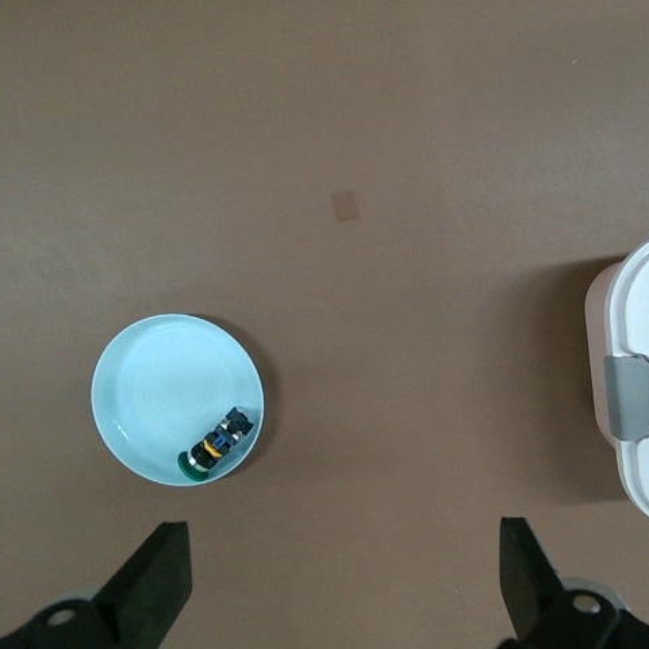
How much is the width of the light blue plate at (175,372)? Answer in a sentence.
For the light blue plate at (175,372), the width is 0.186 m.

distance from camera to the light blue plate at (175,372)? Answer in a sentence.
The photo places the light blue plate at (175,372) at a depth of 0.563 m.

